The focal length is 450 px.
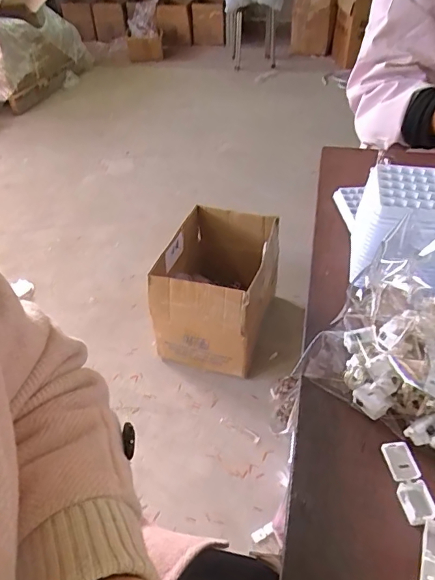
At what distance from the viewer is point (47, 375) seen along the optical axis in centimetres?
33.3

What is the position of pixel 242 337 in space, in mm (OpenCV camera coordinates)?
(64, 121, 1162)

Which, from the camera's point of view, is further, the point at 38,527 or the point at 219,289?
the point at 219,289

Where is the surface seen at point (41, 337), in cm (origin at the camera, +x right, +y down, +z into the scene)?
(-12.3, 3.4, 31.9)

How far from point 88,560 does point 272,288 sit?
1191mm

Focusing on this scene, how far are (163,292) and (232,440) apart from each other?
41.8 cm

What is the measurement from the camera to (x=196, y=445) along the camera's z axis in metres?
1.158

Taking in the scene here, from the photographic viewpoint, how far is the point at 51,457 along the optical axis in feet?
0.929

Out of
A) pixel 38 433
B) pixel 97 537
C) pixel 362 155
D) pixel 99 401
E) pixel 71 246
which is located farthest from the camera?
pixel 71 246

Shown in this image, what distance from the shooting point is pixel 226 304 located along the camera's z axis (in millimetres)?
1125

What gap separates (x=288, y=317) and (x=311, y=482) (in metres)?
1.153

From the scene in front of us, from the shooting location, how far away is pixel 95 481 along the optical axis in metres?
0.278

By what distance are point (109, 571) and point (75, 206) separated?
1.917 meters

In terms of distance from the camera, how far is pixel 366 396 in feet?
1.252

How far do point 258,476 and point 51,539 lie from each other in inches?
35.77

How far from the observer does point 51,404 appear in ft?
1.042

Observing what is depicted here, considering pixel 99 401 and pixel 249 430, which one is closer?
pixel 99 401

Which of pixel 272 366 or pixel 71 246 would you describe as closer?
pixel 272 366

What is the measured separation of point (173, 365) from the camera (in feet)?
4.366

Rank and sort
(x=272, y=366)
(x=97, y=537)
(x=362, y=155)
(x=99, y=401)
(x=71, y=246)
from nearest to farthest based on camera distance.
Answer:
(x=97, y=537)
(x=99, y=401)
(x=362, y=155)
(x=272, y=366)
(x=71, y=246)

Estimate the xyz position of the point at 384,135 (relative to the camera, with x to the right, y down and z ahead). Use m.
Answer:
(0.287, -0.265, 0.780)

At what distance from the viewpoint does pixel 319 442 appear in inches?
14.20

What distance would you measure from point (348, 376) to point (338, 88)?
253.5 centimetres
